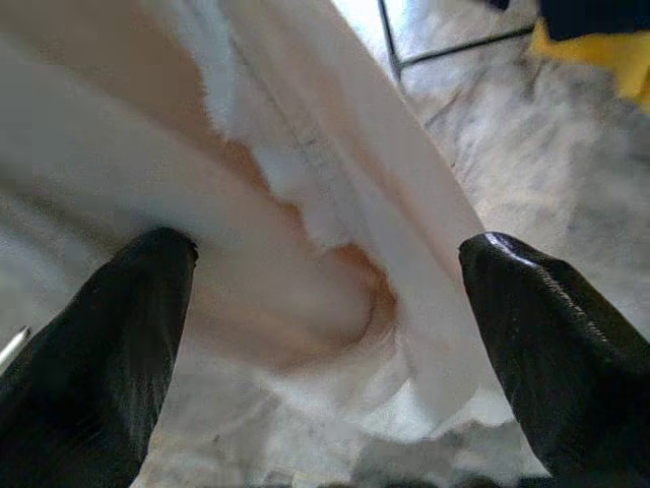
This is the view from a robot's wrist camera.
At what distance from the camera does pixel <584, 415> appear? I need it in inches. Approx. 2.3 inches
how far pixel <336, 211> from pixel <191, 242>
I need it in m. Approx. 0.034 meters
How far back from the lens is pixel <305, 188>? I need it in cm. Approx. 9.1 centimeters
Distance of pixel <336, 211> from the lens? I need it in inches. Approx. 3.8 inches
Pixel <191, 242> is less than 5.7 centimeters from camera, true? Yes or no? No
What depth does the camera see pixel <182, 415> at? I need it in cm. Approx. 86.2 centimeters
